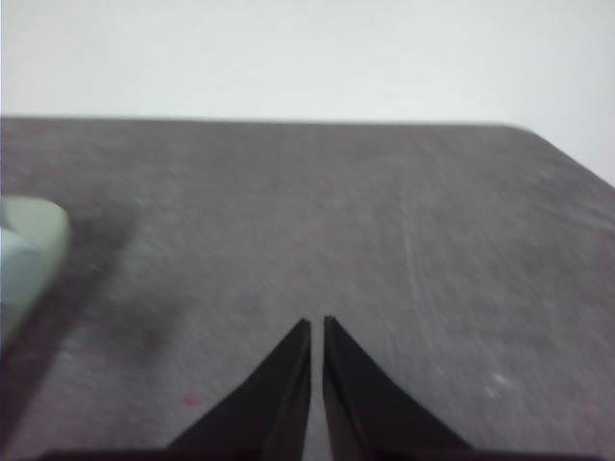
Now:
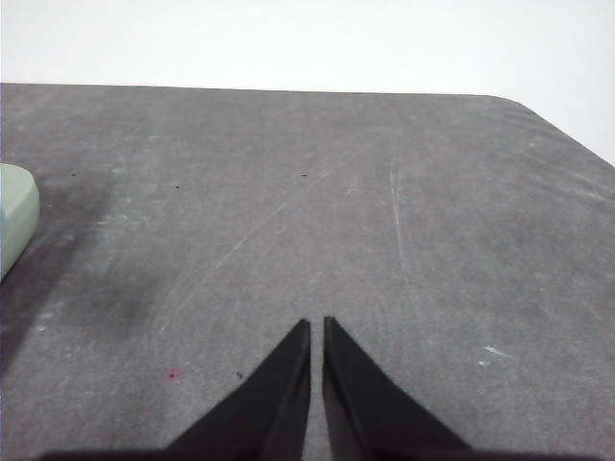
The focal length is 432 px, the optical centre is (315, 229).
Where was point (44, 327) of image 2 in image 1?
[69, 355]
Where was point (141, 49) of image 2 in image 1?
[165, 85]
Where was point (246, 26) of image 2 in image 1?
[263, 62]
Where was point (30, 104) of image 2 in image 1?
[59, 138]
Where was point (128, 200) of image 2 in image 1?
[150, 230]
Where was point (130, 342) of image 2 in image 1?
[149, 368]
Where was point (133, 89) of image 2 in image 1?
[156, 123]
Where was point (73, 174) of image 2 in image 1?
[99, 205]
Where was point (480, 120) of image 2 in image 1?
[492, 149]
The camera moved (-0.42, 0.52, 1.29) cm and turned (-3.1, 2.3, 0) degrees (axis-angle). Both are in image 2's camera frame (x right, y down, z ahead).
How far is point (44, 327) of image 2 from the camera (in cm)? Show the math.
Match in image 1: (69, 355)
Lens distortion: small
Corrected for the turn = (69, 355) rotated by (3.1, -2.3, 0) degrees = (49, 333)
Parallax in y = 333 - 327 = 6 px, too small to triangulate
Depth by eye ≈ 26.4 cm
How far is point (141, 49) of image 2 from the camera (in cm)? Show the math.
Match in image 1: (165, 85)
Lens distortion: small
Corrected for the turn = (165, 85) rotated by (3.1, -2.3, 0) degrees = (142, 56)
Parallax in y = 56 - 49 = 7 px, too small to triangulate
Depth by eye ≈ 63.6 cm
